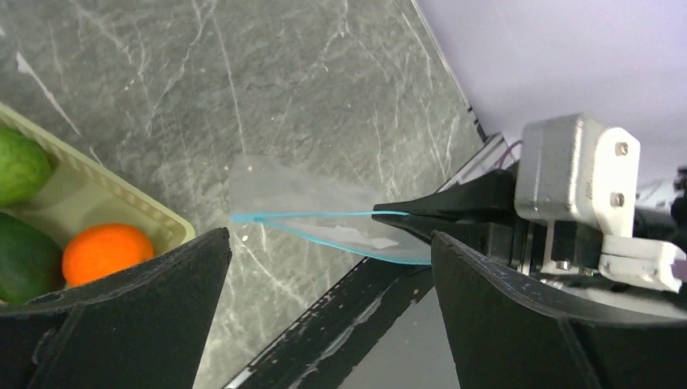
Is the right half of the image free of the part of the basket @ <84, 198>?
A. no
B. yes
B

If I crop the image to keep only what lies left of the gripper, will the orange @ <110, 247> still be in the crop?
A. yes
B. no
A

